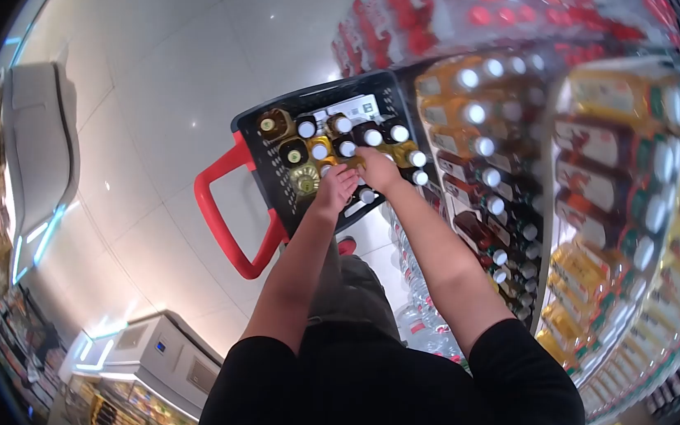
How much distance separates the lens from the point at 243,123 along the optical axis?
0.55m

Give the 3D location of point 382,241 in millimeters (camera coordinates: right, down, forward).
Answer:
(238, 164, 1396)

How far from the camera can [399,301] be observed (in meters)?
1.62

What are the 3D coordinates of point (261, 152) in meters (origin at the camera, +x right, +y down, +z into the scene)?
(-0.205, -0.156, 0.622)

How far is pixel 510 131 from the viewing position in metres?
0.47

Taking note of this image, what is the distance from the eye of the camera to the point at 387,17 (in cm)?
44.1

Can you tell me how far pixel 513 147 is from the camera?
1.614 ft

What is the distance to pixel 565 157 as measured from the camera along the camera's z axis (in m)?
0.27

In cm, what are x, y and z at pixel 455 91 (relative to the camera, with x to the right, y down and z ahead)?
(25.6, -27.6, 48.3)

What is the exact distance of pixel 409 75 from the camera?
2.711 feet

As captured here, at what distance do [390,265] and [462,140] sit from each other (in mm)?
1051

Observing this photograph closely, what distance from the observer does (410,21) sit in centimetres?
37.3

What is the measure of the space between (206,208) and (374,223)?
1.05 meters

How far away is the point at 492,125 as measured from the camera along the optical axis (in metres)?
0.51

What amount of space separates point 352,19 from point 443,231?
69.5 centimetres
